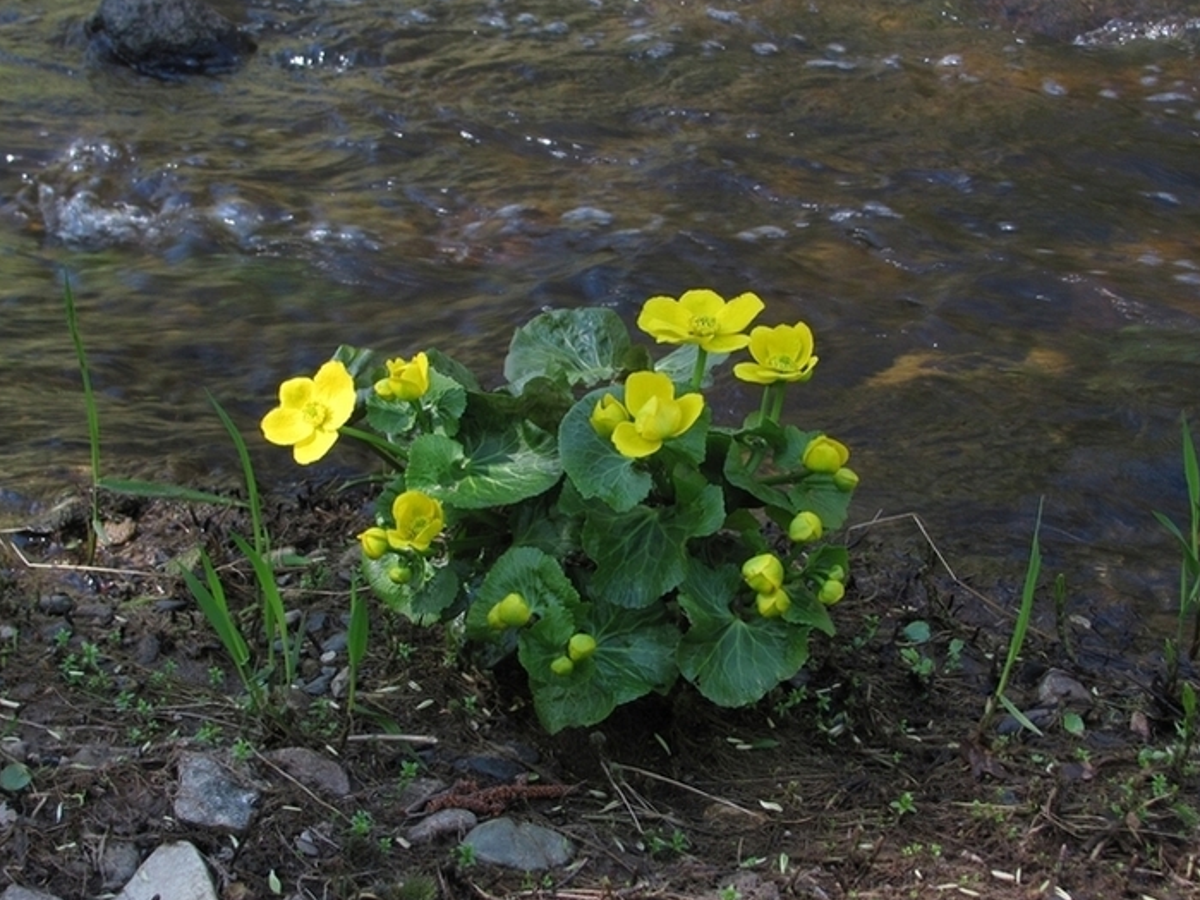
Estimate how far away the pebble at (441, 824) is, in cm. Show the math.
Edges: (406, 836), (477, 817)
Physical size ≈ 10.2 cm
Size in pixels = √((477 - 406)² + (836 - 817)²) = 73 px
Focal length ≈ 1500 px
Depth = focal length · physical size / size in pixels = 1500 · 10.2 / 73 = 209.6 cm
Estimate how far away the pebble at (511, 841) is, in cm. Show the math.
Edges: (466, 835), (571, 857)
Physical size ≈ 14.7 cm
Size in pixels = √((571 - 466)² + (857 - 835)²) = 107 px
Depth = focal length · physical size / size in pixels = 1500 · 14.7 / 107 = 206.1 cm
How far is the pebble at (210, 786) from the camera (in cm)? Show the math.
Edges: (174, 794), (259, 793)
Physical size ≈ 11.6 cm
Size in pixels = √((259 - 174)² + (794 - 793)²) = 85 px
Depth = focal length · physical size / size in pixels = 1500 · 11.6 / 85 = 204.7 cm
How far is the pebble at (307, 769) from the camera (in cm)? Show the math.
Edges: (267, 753), (349, 794)
Physical size ≈ 13.1 cm
Size in pixels = √((349 - 267)² + (794 - 753)²) = 92 px
Depth = focal length · physical size / size in pixels = 1500 · 13.1 / 92 = 213.6 cm
